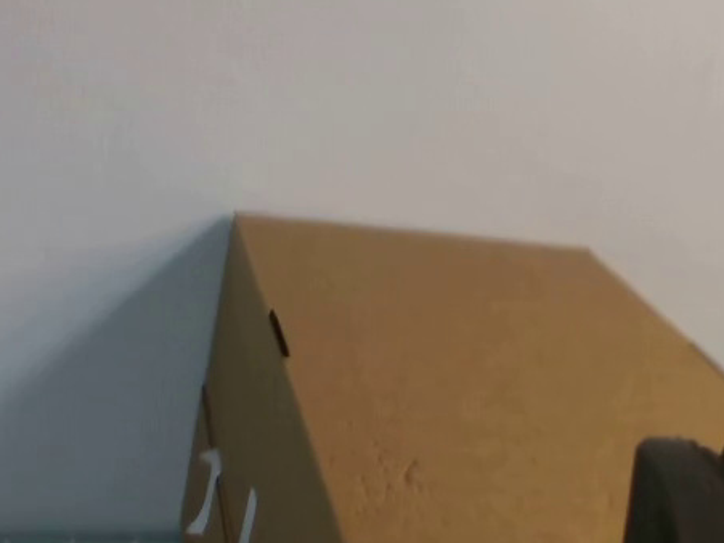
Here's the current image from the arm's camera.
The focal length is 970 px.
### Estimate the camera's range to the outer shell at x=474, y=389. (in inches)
19.3 in

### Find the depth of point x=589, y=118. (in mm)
643 mm

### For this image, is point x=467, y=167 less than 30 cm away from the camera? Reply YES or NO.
NO

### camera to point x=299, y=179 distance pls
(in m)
0.621 m

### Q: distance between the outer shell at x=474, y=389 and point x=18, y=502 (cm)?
38.5 cm

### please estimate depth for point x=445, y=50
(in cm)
60.0 cm

